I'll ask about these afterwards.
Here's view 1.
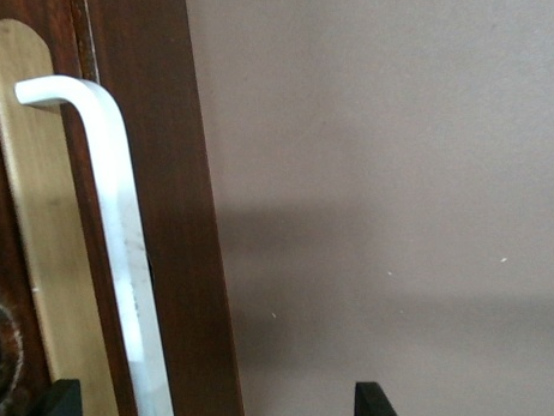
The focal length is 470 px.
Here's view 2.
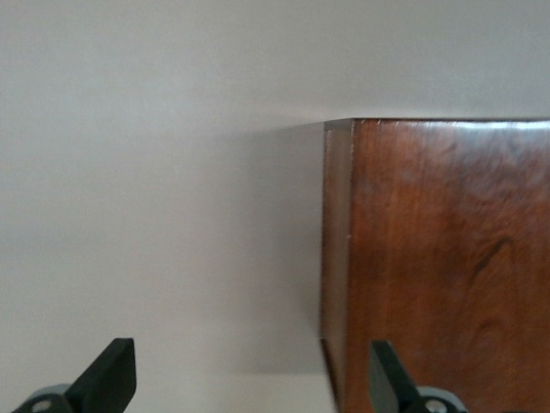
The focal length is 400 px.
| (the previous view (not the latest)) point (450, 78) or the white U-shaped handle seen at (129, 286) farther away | Point (450, 78) |
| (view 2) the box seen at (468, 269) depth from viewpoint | 39.8 cm |
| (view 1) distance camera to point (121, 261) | 14.6 cm |
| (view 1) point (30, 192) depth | 14.7 cm |
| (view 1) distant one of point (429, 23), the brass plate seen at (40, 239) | Point (429, 23) |
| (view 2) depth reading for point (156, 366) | 65.3 cm |
